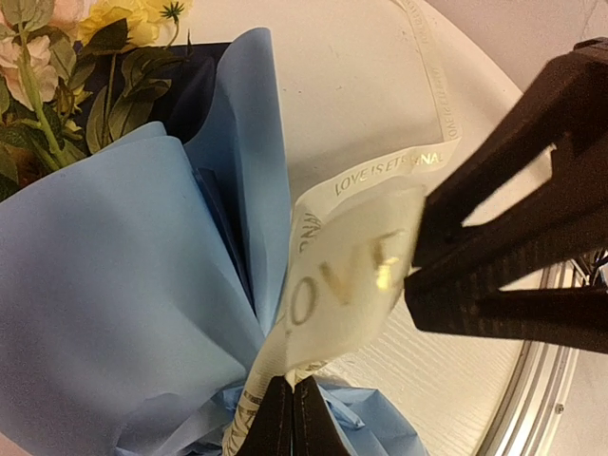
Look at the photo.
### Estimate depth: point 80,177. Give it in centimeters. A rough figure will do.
Roughly 8 centimeters from the viewpoint.

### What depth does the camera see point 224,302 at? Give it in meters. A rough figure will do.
I'd say 0.10 meters.

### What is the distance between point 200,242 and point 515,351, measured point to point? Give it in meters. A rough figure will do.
Looks like 0.30 meters.

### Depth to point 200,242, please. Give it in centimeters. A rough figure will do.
10 centimeters, roughly.

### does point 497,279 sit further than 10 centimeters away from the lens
no

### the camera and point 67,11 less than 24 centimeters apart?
yes

